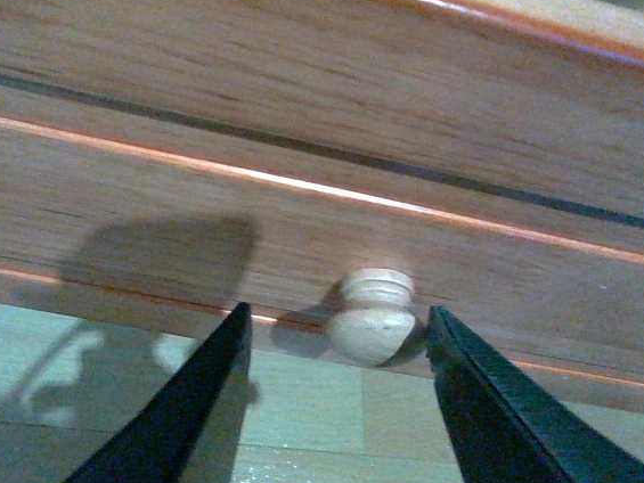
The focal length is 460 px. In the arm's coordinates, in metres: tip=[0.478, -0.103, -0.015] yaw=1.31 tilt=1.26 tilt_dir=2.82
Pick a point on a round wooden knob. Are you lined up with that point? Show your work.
Round wooden knob: at (375, 320)
Where the gripper would land, going straight down: (335, 322)
Error right in the image ≈ 0.004 m
Error up in the image ≈ -0.005 m
Image right, in the arm's axes = (cos(yaw), sin(yaw)) = (cos(1.31), sin(1.31)) = (0.258, 0.966)
Image up, in the arm's axes = (-sin(yaw), cos(yaw)) = (-0.966, 0.258)
Move = error right × image right + error up × image up = 0.004 × (0.258, 0.966) + (-0.005) × (-0.966, 0.258) = (0.006, 0.003) m
Goal = tip + move = (0.478, -0.103) + (0.006, 0.003) = (0.484, -0.100) m
Distance to move = √(0.006² + 0.003²) = 0.007 m
Lined up (within 0.02 m)? 0.007 < 0.02, so yes
